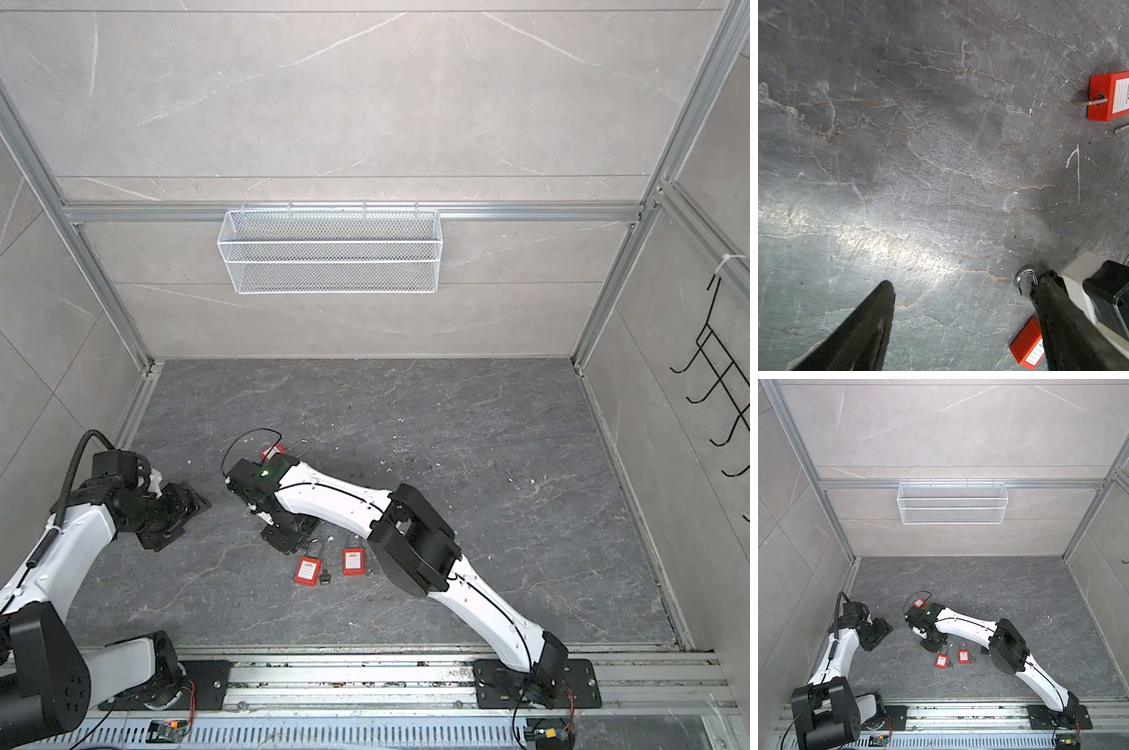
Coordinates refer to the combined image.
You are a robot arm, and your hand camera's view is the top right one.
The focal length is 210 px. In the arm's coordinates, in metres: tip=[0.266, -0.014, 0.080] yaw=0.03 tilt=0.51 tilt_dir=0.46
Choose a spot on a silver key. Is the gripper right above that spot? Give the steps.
Silver key: pixel (1092, 102)
Spot straight below the gripper: (919, 224)
Offset right in the image ~ 0.150 m
Offset up in the image ~ 0.085 m
Image right, in the arm's axes = (cos(yaw), sin(yaw)) = (cos(0.03), sin(0.03)) = (1.000, 0.030)
Image up, in the arm's axes = (-sin(yaw), cos(yaw)) = (-0.030, 1.000)
Move = offset right * image right + offset up * image up = 0.150 * (1.000, 0.030) + 0.085 * (-0.030, 1.000) = (0.147, 0.090) m
Target = tip + move = (0.266, -0.014) + (0.147, 0.090) = (0.413, 0.076) m
Distance to move = sqrt(0.147**2 + 0.090**2) = 0.172 m
Lined up (within 0.02 m)? 0.172 >= 0.02, so no
